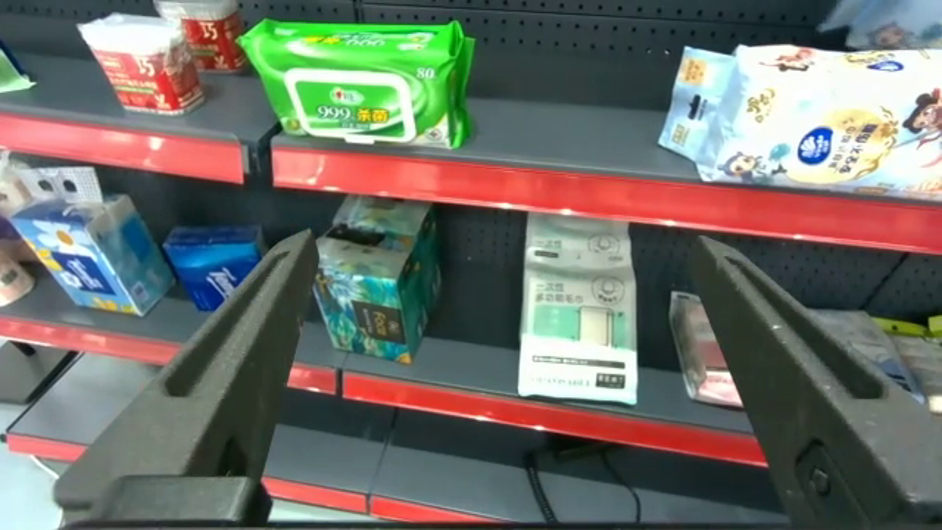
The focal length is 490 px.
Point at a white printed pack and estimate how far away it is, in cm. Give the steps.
Pixel: (577, 326)
Endpoints: (525, 306), (635, 311)
Apparent size = √((635 - 525)² + (311 - 306)²) = 110 px
True size ≈ 17.2 cm
Distance from the camera = focal length × true size / apparent size = 490 × 17.2 / 110 = 76.6 cm
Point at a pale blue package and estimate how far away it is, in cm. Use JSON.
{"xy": [90, 242], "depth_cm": 87.8}
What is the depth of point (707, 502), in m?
1.006
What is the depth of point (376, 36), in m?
0.449
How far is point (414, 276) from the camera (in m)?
0.748
